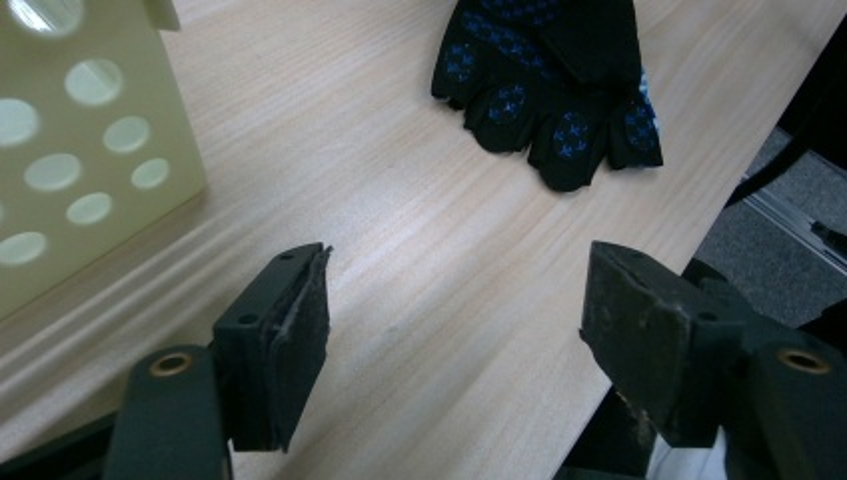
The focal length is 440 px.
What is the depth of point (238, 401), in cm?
6.6
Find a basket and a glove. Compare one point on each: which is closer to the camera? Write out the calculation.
Basket: at (80, 151), depth ~ 8.5 cm
Glove: at (558, 91), depth ~ 16.9 cm
Compare the depths: 8.5 < 16.9
Closer: basket
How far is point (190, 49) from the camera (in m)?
0.152
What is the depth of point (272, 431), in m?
0.067
